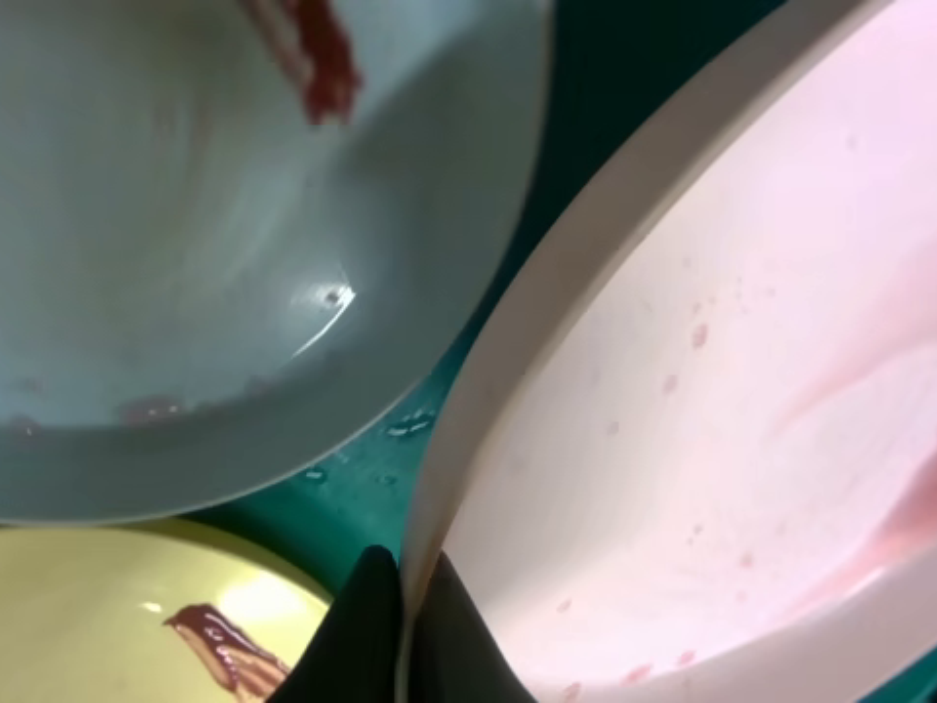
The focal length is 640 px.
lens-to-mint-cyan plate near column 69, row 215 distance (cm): 13.2
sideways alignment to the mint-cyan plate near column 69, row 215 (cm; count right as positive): -6.9
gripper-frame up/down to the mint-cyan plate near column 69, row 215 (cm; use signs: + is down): -4.0
